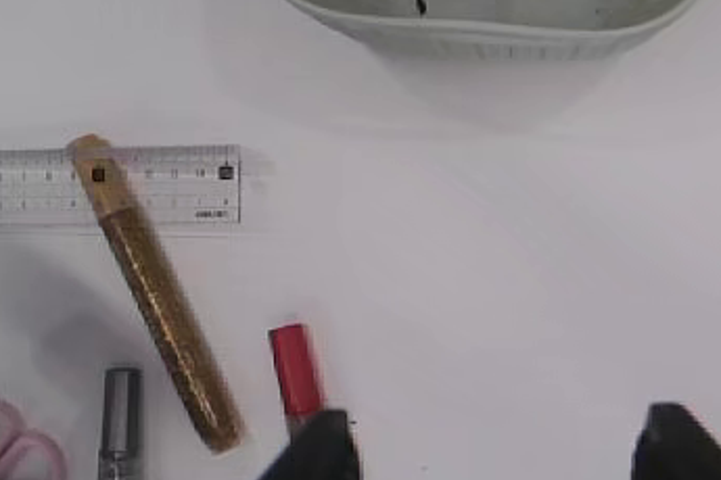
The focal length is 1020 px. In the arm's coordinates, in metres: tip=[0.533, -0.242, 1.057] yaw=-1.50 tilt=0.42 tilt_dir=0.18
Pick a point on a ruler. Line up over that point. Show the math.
Ruler: pixel (187, 186)
Where the gripper would land: (510, 279)
Gap right in the picture ≈ -0.125 m
Gap up in the picture ≈ 0.036 m
Picture right, in the arm's axes = (cos(yaw), sin(yaw)) = (cos(-1.50), sin(-1.50)) = (0.071, -0.997)
Picture up, in the arm's axes = (-sin(yaw), cos(yaw)) = (0.997, 0.071)
Move = gap right · picture right + gap up · picture up = -0.125 · (0.071, -0.997) + 0.036 · (0.997, 0.071) = (0.027, 0.127) m
Target = tip + move = (0.533, -0.242) + (0.027, 0.127) = (0.560, -0.115) m
Length of the move = √(0.027² + 0.127²) = 0.130 m
Lined up before moving (within 0.02 m)? 0.130 ≥ 0.02, so no
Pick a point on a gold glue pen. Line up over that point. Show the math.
Gold glue pen: pixel (126, 228)
Where the gripper would land: (510, 279)
Gap right in the picture ≈ -0.143 m
Gap up in the picture ≈ 0.020 m
Picture right, in the arm's axes = (cos(yaw), sin(yaw)) = (cos(-1.50), sin(-1.50)) = (0.071, -0.997)
Picture up, in the arm's axes = (-sin(yaw), cos(yaw)) = (0.997, 0.071)
Move = gap right · picture right + gap up · picture up = -0.143 · (0.071, -0.997) + 0.020 · (0.997, 0.071) = (0.010, 0.144) m
Target = tip + move = (0.533, -0.242) + (0.010, 0.144) = (0.543, -0.098) m
Length of the move = √(0.010² + 0.144²) = 0.144 m
Lined up before moving (within 0.02 m)? 0.144 ≥ 0.02, so no
